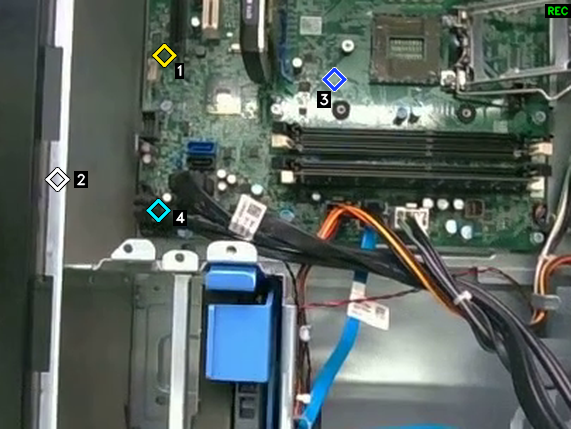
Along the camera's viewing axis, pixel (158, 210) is 29 centimeters out.
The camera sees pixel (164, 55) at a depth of 35 centimeters.
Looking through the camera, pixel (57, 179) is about 19 centimeters away.
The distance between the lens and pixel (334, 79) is 34 centimeters.
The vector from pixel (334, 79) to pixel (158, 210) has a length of 13 centimeters.
